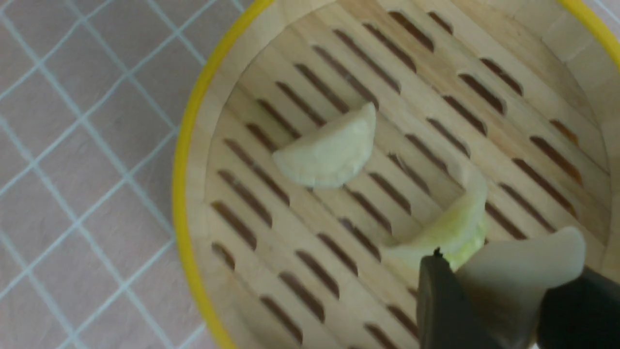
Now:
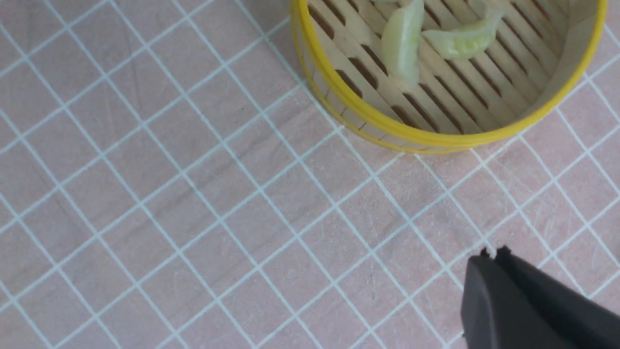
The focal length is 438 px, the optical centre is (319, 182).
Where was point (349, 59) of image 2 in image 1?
[280, 277]
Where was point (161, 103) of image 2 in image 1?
[51, 342]
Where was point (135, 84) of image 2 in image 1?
[19, 320]
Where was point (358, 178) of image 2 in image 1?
out of view
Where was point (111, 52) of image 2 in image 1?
out of view
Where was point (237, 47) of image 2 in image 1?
[142, 254]
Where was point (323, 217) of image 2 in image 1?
out of view
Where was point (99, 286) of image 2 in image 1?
out of view
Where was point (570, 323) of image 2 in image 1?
on the gripper
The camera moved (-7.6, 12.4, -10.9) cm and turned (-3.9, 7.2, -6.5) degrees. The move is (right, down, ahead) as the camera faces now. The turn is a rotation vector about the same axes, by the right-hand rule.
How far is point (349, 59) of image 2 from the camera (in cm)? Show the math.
Same point in image 1: (280, 277)
Lens distortion: small
Without the rotation = (280, 277) rotated by (3.9, -7.2, 6.5) degrees = (216, 240)
Parallax in y = 240 − 59 = 181 px
Pixels from centre = 240 − 182 = 58 px
Depth = (focal length × move down − pixels from centre × move ahead) ÷ parallax = (438 × 12.4 − 58 × (-10.9)) ÷ 181 = (5431.2 − (-632.2)) ÷ 181 = 6063.4 ÷ 181 = 33.5 cm
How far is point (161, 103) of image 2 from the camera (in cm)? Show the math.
Same point in image 1: (51, 342)
Lens distortion: small
Without the rotation = (51, 342) rotated by (3.9, -7.2, 6.5) degrees = (-41, 286)
Parallax in x = -41 − 161 = -202 px
Pixels from centre = -41 − 319 = -360 px
Depth = (focal length × move right − pixels from centre × move ahead) ÷ parallax = (438 × (-7.6) − (-360) × (-10.9)) ÷ (-202) = (-3328.8 − 3924) ÷ (-202) = -7252.8 ÷ (-202) = 35.9 cm
